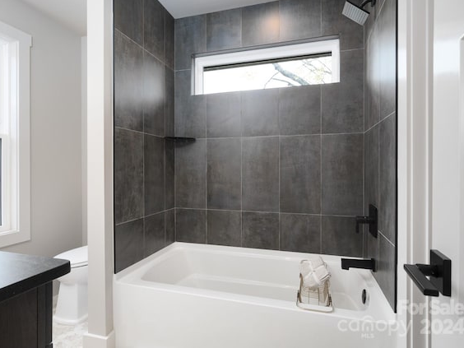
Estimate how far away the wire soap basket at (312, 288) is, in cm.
160.4
